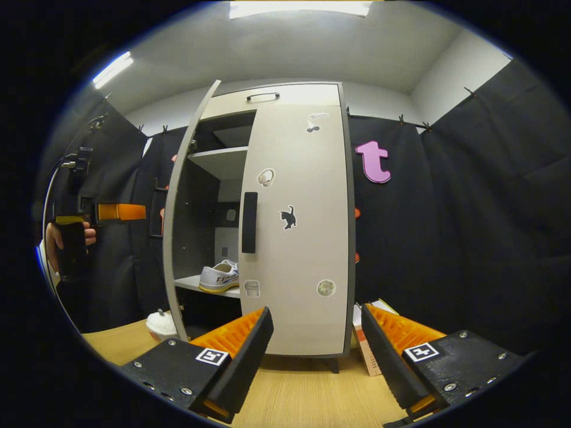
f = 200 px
the depth at the spot at (210, 222)? Reply in plain English.
Answer:
The spot at (210, 222) sits about 755 mm away.
Between the spot at (326, 223) and the spot at (455, 286), which is nearer the lens? Reply in plain English.
Answer:
Looks like the spot at (326, 223).
Compare the depth of the spot at (331, 88) and the spot at (367, 200); which is closer to the camera? Reply in plain English.
Answer:
The spot at (331, 88), I think.
